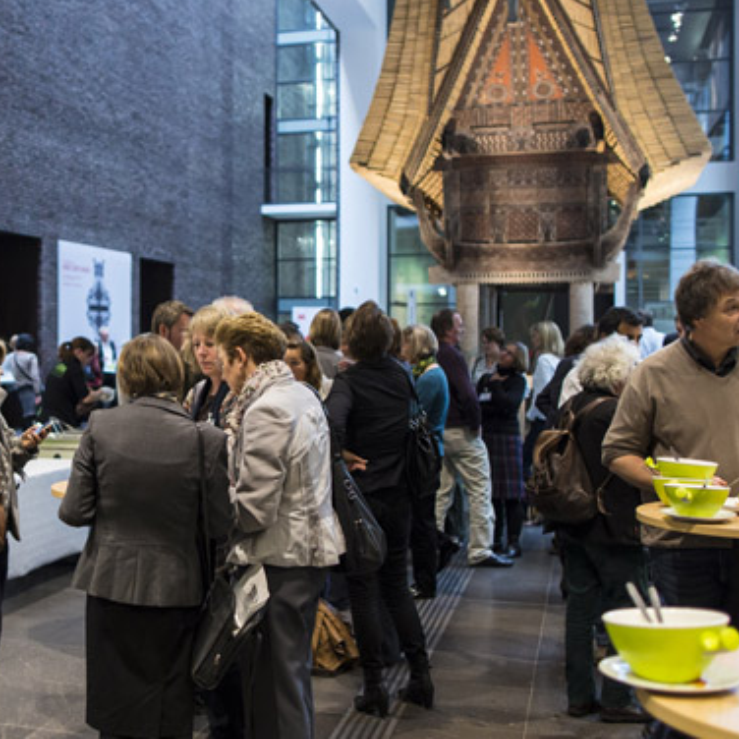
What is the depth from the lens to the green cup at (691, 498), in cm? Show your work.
Edge pixels: (662, 497), (725, 501)
Actual size across the view ≈ 15.6 cm
Size in pixels = √((725 − 662)² + (501 − 497)²) = 63 px
Focal length ≈ 1150 px
Distance from the camera = focal length × actual size / size in pixels = 1150 × 15.6 / 63 = 284.8 cm
